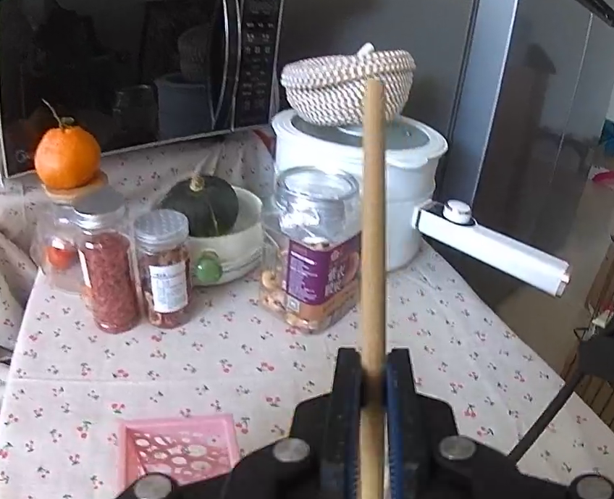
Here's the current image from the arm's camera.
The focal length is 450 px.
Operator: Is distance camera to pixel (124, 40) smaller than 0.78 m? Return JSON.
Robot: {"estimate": true}
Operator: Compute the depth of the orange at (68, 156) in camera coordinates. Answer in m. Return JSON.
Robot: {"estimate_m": 0.448}
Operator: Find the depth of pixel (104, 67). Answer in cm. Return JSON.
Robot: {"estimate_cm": 52.9}
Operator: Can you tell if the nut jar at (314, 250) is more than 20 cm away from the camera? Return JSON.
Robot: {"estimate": true}
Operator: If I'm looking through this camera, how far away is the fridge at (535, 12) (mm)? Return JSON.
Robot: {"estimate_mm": 572}
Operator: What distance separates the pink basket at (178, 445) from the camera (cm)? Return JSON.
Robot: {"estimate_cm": 27.2}
